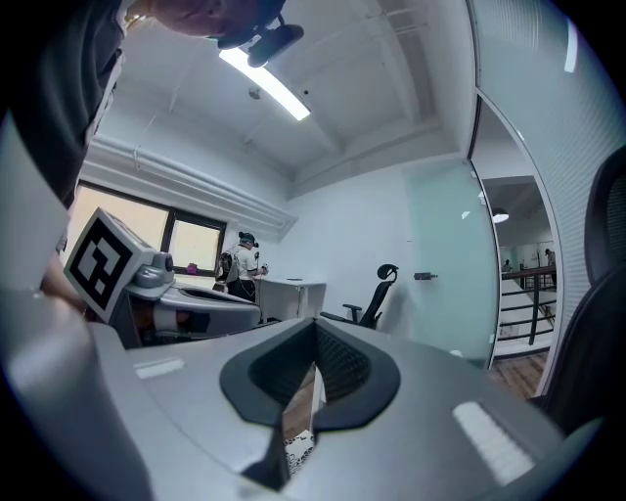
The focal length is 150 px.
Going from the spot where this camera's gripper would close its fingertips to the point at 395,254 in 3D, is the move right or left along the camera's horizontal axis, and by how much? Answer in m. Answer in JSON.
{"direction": "right", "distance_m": 0.927}

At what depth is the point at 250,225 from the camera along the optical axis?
254.2 centimetres

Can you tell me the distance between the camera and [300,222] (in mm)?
2698

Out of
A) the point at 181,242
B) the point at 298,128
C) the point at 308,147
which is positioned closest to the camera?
the point at 181,242

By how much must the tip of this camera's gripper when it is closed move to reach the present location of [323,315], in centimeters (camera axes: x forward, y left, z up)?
(122.2, -6.9, -60.2)

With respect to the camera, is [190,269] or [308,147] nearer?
[190,269]

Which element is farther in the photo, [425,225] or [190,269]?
[190,269]

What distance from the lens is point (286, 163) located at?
9.730 ft

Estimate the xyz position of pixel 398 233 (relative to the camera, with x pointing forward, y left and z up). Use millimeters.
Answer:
(1612, -970, 163)

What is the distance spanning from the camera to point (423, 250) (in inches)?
55.56

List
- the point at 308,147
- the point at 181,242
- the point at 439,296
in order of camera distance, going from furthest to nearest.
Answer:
the point at 308,147 → the point at 181,242 → the point at 439,296

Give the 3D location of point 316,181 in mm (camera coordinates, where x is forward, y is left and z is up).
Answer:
(2702, 7, 1267)

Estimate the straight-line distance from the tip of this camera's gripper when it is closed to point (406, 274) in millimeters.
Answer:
1725

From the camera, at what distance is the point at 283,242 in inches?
114.47

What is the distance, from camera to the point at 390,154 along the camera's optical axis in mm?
1844

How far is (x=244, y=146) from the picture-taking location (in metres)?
2.268

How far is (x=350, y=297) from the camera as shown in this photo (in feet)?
6.071

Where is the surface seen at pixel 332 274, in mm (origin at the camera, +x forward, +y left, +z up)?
(2094, -221, -396)

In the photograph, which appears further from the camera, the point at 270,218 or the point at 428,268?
the point at 270,218

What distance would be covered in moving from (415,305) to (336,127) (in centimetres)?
292.7

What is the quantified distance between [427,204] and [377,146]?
131.7cm

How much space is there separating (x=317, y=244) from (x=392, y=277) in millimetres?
1279

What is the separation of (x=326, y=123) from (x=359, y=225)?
1860 millimetres

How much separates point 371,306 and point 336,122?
9.120 ft

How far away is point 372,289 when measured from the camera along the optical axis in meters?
1.701

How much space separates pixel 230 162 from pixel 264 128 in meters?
0.844

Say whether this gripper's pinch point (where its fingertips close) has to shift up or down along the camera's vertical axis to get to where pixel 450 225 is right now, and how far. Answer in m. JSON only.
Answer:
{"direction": "up", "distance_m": 0.283}
